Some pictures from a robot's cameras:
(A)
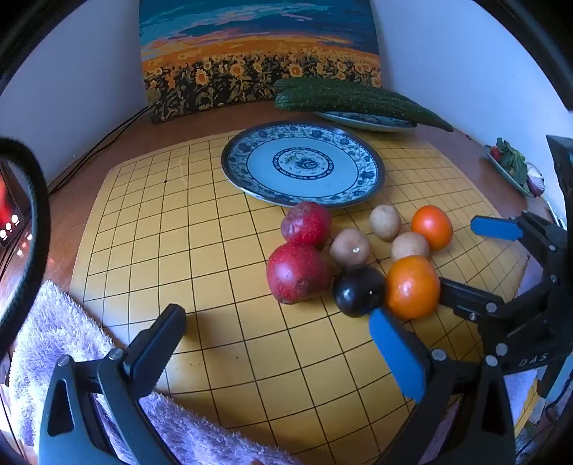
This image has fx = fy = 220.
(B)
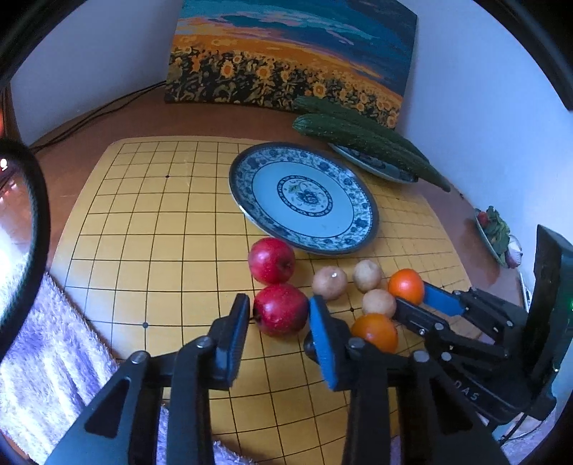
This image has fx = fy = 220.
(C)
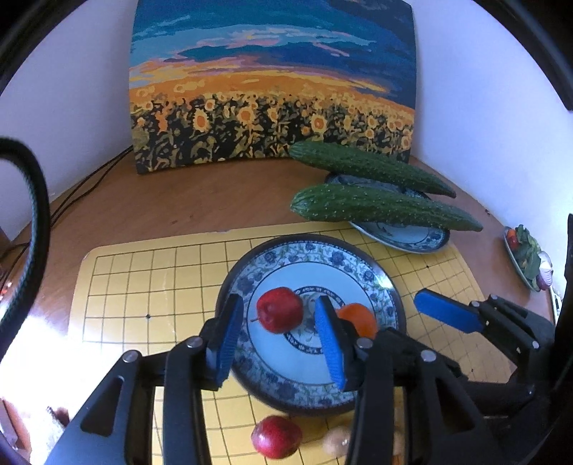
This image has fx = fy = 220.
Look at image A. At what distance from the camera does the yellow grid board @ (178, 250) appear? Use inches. Seen from the camera, the yellow grid board @ (178, 250) lies at a depth of 5.5 inches.
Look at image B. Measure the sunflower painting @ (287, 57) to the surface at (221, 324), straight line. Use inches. The distance of the sunflower painting @ (287, 57) from the surface at (221, 324) is about 16.2 inches.
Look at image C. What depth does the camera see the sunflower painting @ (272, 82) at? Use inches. The camera depth at the sunflower painting @ (272, 82) is 9.7 inches.
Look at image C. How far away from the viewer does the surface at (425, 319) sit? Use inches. From where the picture was taken, the surface at (425, 319) is about 6.6 inches away.
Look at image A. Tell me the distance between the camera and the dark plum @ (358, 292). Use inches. The camera depth at the dark plum @ (358, 292) is 3.8 inches.
